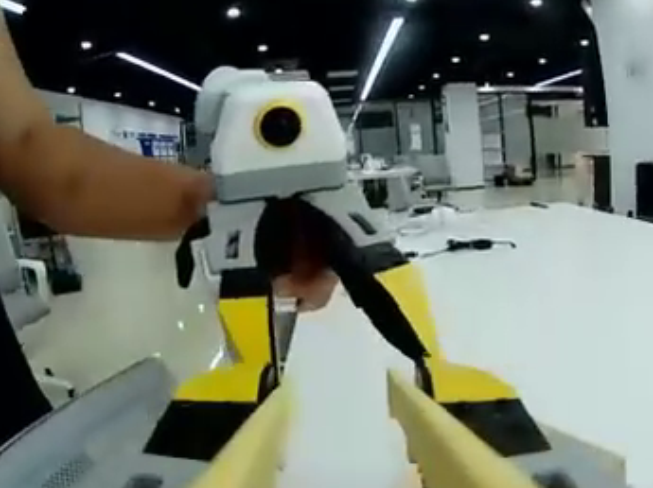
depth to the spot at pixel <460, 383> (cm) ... 9.4
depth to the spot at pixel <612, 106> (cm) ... 256.6
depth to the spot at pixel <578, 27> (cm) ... 354.1
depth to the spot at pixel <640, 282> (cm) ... 65.5
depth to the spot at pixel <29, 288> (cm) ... 165.1
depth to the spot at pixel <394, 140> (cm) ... 553.7
